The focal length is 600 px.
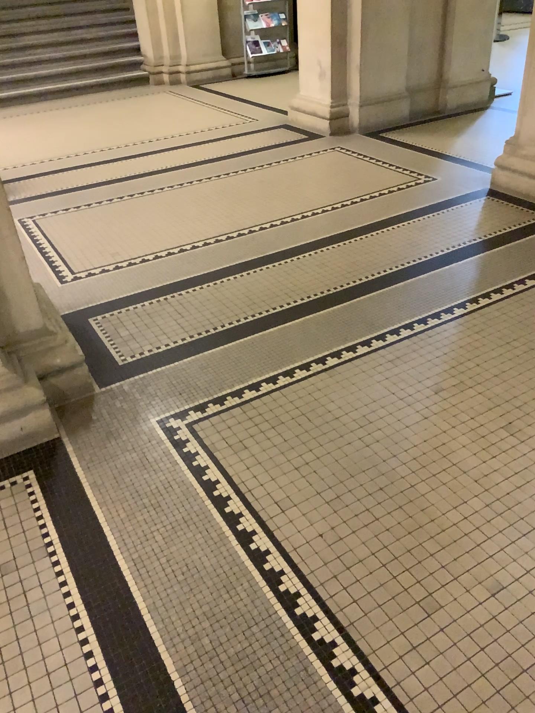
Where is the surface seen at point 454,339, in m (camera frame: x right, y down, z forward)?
(0.81, -0.04, 2.56)

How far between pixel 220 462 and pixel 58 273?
73.4 inches

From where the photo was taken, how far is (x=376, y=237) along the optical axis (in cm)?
355

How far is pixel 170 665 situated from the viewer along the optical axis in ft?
4.68

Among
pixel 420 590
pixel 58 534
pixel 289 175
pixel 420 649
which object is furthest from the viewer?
pixel 289 175

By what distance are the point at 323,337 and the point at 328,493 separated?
928mm

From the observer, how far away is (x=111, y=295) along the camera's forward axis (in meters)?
3.09

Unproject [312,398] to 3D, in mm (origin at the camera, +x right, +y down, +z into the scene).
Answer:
(174, 189, 2273)

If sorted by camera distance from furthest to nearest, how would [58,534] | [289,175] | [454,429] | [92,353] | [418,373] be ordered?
[289,175]
[92,353]
[418,373]
[454,429]
[58,534]

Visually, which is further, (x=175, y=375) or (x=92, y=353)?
(x=92, y=353)

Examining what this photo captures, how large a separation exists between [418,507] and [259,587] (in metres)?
0.54

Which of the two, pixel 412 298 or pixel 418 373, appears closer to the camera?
pixel 418 373

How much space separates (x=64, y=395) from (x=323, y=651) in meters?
1.37

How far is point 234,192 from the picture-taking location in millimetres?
4359

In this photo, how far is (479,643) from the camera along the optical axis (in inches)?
56.4

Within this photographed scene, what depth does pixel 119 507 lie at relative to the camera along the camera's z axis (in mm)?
1860

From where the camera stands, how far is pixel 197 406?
2266 mm

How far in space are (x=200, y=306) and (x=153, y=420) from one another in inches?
34.6

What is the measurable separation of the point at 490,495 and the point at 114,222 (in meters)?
3.02

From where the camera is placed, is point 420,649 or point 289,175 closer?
point 420,649

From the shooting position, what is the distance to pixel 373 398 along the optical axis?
2.25 m

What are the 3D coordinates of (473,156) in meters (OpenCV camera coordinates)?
(1.69, -1.57, 4.86)

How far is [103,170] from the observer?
4.88 m
